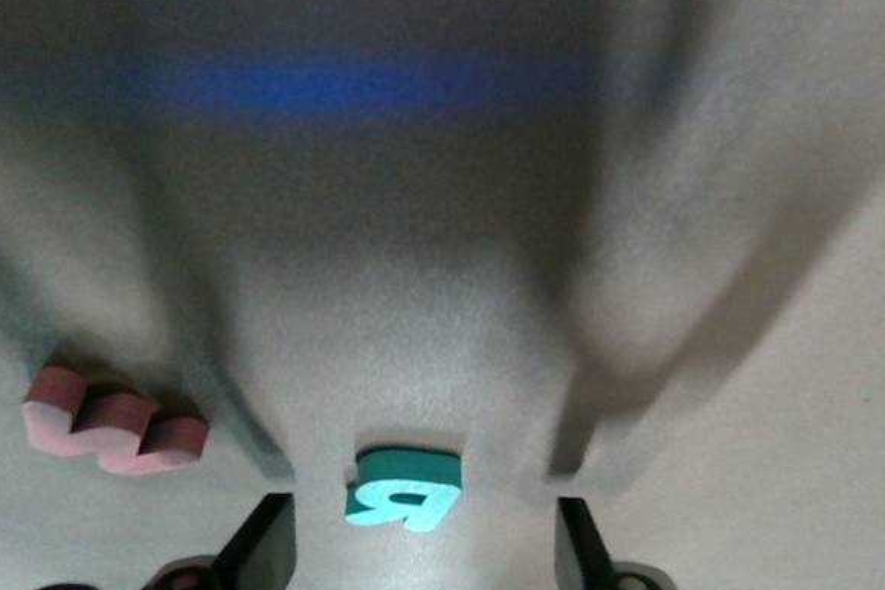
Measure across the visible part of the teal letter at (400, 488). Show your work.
Physical size: about 2.5 cm
Edge pixels: (356, 484), (459, 495)
Size in pixels = sqrt((459 - 356)^2 + (495 - 484)^2) = 104 px
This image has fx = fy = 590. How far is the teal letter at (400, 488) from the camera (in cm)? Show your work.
Distance = focal length * physical size / size in pixels = 590 * 2.5 / 104 = 14.2 cm
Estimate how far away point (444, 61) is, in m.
0.065
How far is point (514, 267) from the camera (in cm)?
9.2
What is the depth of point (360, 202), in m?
0.082
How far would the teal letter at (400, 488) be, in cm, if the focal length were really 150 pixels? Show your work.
Distance = focal length * physical size / size in pixels = 150 * 2.5 / 104 = 3.6 cm
